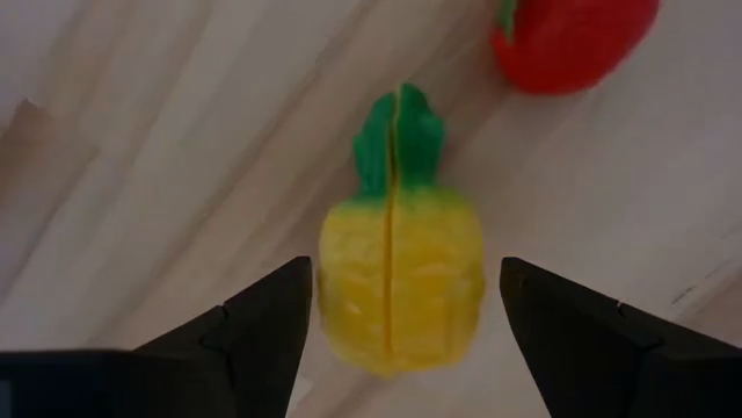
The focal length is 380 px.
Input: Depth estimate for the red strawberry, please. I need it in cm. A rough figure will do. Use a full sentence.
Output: From the viewpoint of this photo, the red strawberry is 9cm away.
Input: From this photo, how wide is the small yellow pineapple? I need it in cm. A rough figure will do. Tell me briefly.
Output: The estimated width of the small yellow pineapple is 4cm.
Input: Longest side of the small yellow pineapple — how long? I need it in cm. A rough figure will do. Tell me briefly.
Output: Along its longest axis, the small yellow pineapple measures 7cm.
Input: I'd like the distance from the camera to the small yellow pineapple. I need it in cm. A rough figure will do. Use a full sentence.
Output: The distance from the camera to the small yellow pineapple comes out to 9cm.
